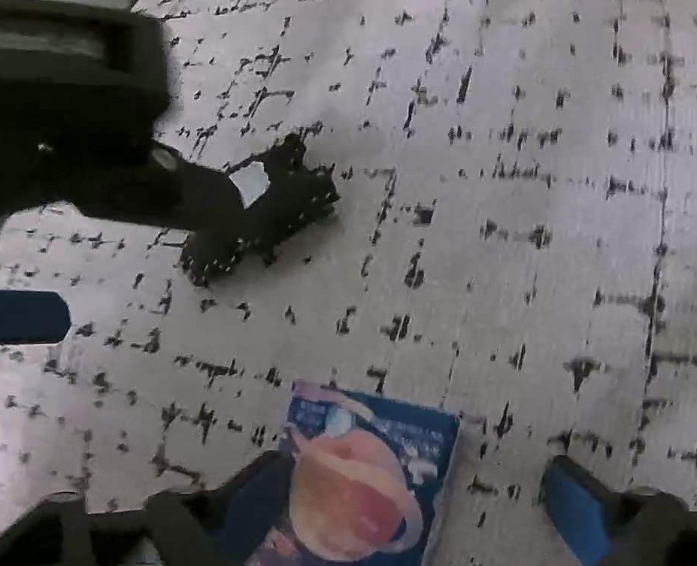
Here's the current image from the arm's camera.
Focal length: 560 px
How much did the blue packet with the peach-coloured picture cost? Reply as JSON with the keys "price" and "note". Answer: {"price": null, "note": "The photo doesn't show what the packet cost, so I can't tell."}
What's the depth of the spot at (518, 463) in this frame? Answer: 0.146 meters, roughly.
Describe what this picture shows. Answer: A gripper is over a blue packet with a peach-coloured picture on a pale surface with dark broken-line markings, with a black mechanical part at the upper left.
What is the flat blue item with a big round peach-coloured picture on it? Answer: A small printed packet or box
